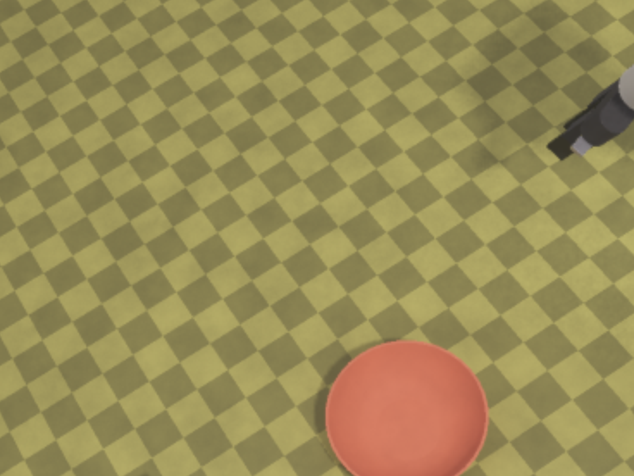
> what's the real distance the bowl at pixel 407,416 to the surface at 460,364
8.7 cm
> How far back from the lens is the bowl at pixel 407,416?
110.4 cm
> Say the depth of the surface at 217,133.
134.1 cm
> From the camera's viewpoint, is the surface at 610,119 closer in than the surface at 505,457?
yes
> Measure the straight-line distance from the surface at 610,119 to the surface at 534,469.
39.3 cm
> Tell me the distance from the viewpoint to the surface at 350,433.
108.7 cm
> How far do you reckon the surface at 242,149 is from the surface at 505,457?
53.2 cm
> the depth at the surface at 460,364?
107.9 cm
